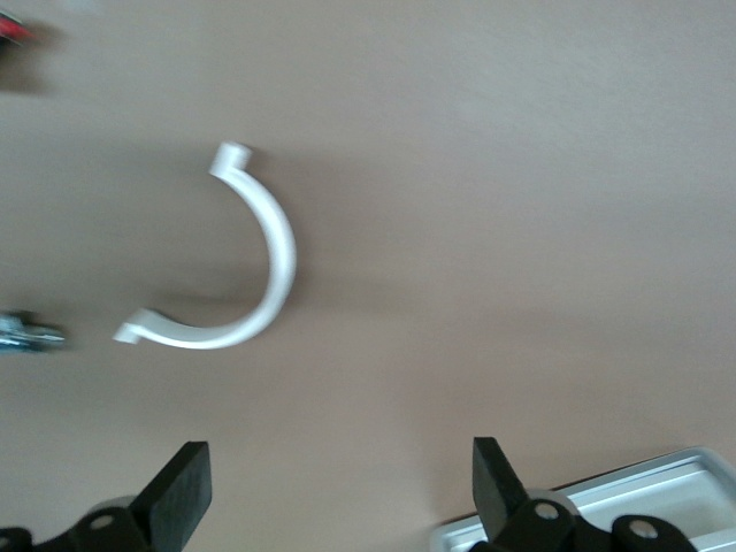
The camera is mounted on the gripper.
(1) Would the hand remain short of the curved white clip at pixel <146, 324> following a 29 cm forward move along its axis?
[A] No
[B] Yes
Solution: [A] No
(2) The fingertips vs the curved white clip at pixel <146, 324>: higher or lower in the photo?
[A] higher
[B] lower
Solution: [B] lower
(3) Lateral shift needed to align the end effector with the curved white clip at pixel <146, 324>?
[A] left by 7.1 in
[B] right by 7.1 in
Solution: [A] left by 7.1 in
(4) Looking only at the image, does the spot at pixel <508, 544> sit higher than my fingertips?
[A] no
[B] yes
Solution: [A] no
